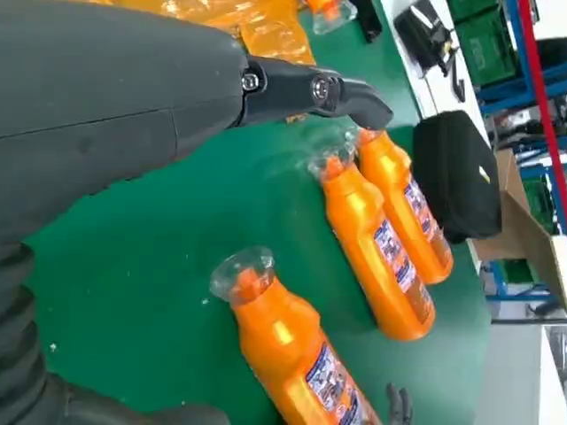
Operator: I'd like the distance from the camera to point (236, 344). Use centimetres. Leave out the unit.
Robot: 36.8
Operator: Checking: how far is point (331, 328) from my camera right now? Use centimetres. Leave out the unit.
Robot: 48.1
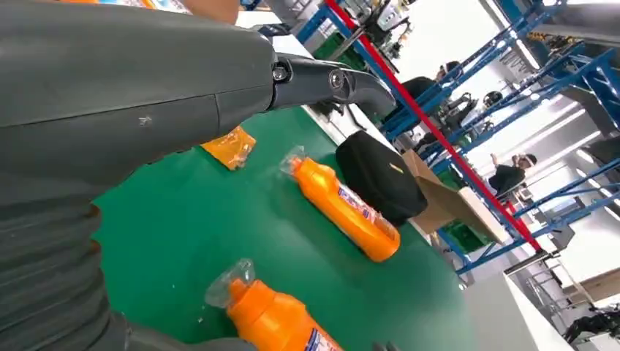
Operator: I'd like the distance from the camera to point (283, 323). Use centimetres. Leave out the unit.
Robot: 32.3
Operator: Checking: how far is point (116, 296) from my camera right now? Use centimetres. Leave out the unit.
Robot: 29.3
